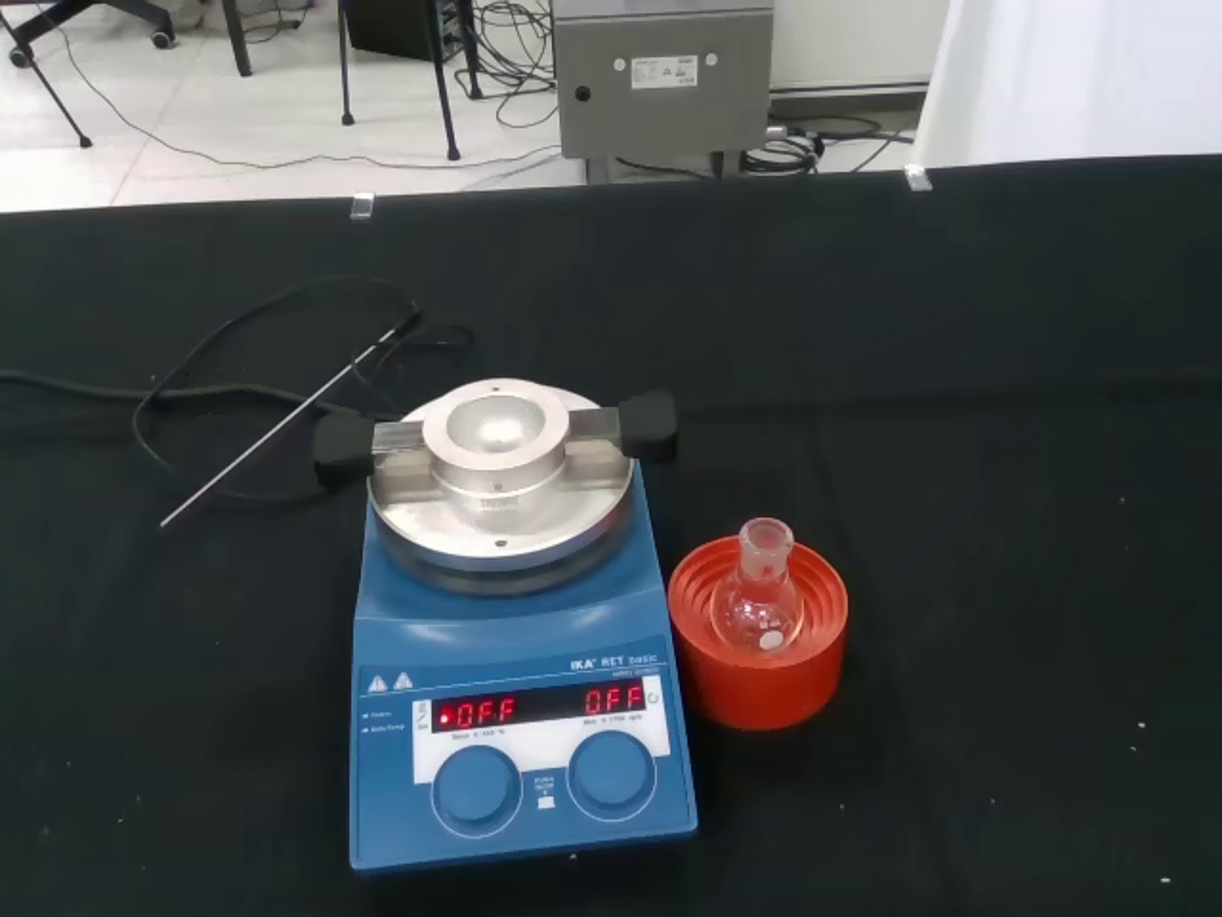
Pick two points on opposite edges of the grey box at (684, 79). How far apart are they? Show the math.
Real size ≈ 41.8 cm
Edges: (558, 79), (770, 79)
Size in the image = 770 - 558 = 212 px
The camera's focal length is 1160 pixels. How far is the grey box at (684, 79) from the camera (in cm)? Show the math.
Distance from the camera = focal length * real size / size in the image = 1160 * 41.8 / 212 = 228.7 cm
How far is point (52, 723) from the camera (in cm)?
62.0
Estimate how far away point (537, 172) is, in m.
2.586
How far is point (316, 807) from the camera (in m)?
0.576
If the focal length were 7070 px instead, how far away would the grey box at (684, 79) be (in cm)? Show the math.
Distance from the camera = focal length * real size / size in the image = 7070 * 41.8 / 212 = 1394.0 cm
